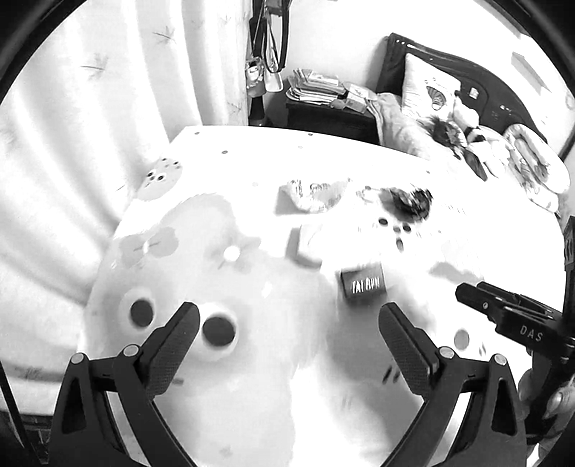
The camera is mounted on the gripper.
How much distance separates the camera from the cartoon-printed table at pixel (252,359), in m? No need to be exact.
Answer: Approximately 0.22 metres
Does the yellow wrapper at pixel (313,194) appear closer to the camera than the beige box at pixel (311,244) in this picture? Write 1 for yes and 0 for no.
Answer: 0
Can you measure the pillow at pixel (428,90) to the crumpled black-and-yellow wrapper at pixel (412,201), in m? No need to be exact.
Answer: Approximately 0.98 metres
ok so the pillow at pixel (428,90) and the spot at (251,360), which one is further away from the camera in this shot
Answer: The pillow at pixel (428,90)
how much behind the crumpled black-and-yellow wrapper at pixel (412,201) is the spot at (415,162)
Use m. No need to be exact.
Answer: Approximately 0.12 metres
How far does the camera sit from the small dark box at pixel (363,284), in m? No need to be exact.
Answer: Approximately 0.27 metres
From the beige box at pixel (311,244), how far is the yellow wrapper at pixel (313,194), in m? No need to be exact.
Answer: Approximately 0.09 metres
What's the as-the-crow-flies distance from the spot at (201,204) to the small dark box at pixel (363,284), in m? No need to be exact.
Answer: Approximately 0.27 metres
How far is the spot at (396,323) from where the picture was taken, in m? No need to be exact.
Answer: Approximately 0.09 metres
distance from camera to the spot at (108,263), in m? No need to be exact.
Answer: Approximately 0.27 metres
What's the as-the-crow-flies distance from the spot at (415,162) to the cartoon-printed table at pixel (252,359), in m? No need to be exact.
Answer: Approximately 0.51 metres
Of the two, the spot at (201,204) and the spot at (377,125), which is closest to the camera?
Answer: The spot at (201,204)
